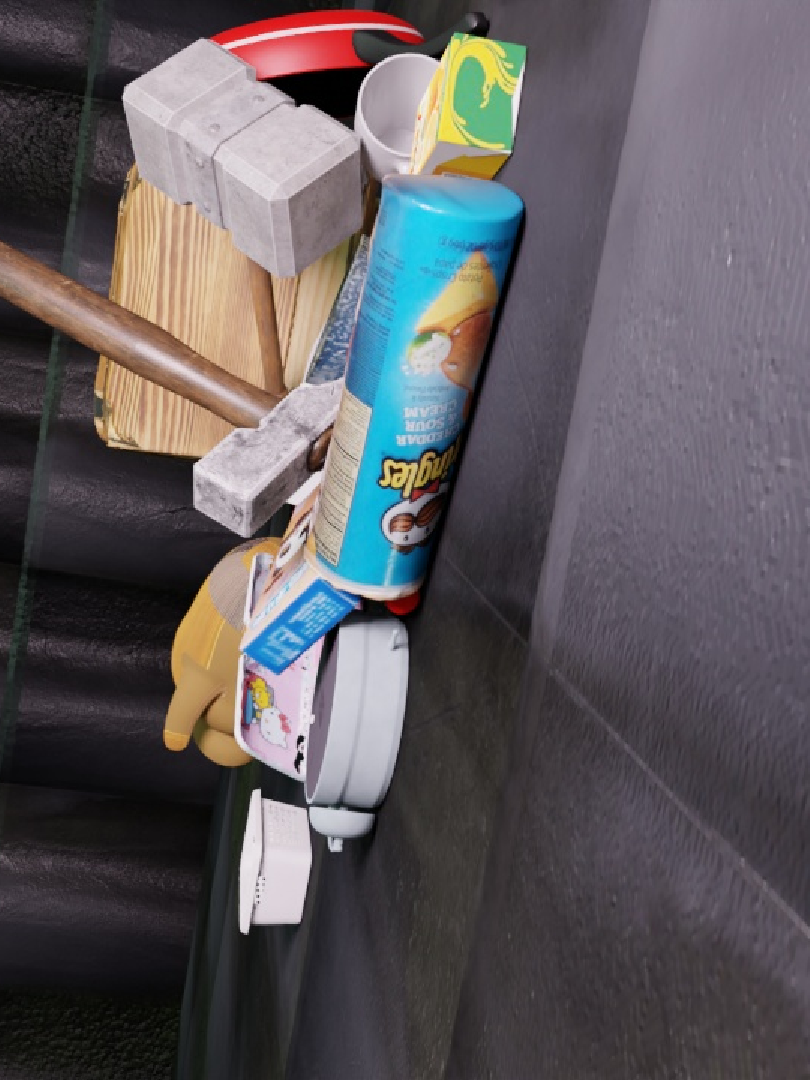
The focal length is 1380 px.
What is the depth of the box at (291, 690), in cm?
104.6
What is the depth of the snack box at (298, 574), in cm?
87.4
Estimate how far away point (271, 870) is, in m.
1.157
